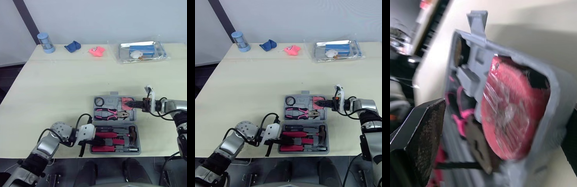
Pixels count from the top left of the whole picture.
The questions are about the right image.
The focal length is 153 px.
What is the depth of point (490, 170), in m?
0.119
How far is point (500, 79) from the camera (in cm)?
10.2
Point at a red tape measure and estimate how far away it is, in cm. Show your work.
Location: (513, 112)
Edges: (499, 156), (522, 71)
Apparent size = √((522 - 499)² + (156 - 71)²) = 88 px
True size ≈ 5.3 cm
Distance from the camera = focal length × true size / apparent size = 153 × 5.3 / 88 = 9.2 cm
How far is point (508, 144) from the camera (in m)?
0.084
